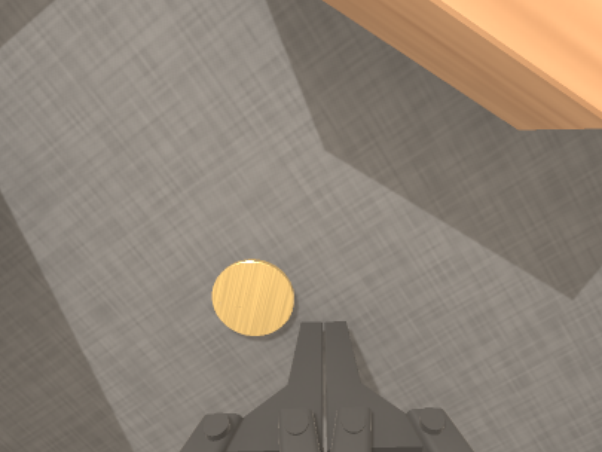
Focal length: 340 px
[request] i need the depth for the spot at pixel 577,192
[reply] around 8.0 cm
[request] Find the real distance, not the image one, between the coin seen at 253,298 and the spot at pixel 558,199.
[reply] around 8.4 cm
[request] In this picture, how far from the camera is the spot at pixel 405,84?
[reply] around 7.7 cm
[request] How far off is the coin seen at 253,298 from whoever took this picture?
[reply] around 9.4 cm
[request] The spot at pixel 265,15 is how far from the camera?
[reply] around 7.6 cm
